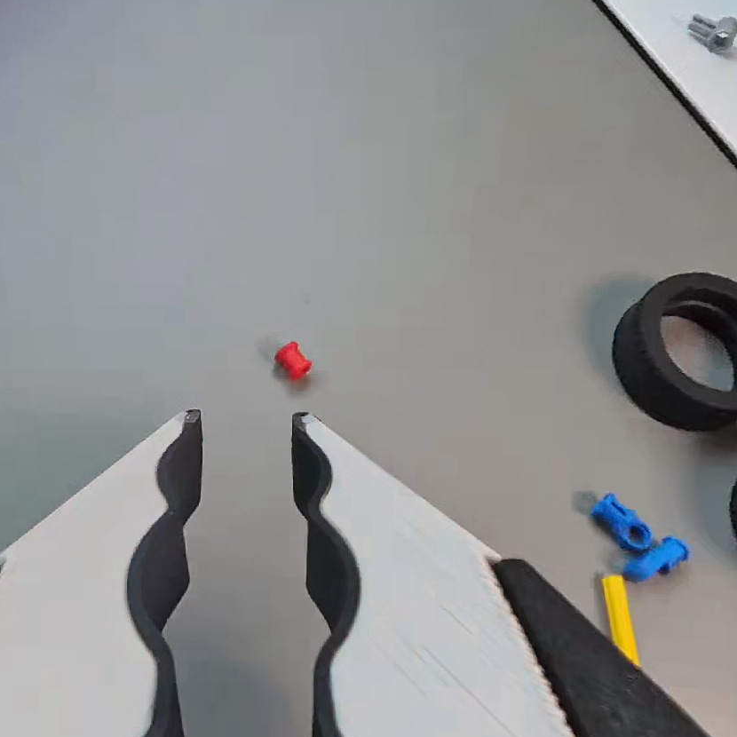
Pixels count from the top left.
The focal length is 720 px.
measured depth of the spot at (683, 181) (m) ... 0.26
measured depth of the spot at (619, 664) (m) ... 0.08
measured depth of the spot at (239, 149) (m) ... 0.23
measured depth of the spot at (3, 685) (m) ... 0.07
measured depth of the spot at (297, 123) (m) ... 0.24
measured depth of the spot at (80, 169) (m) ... 0.21
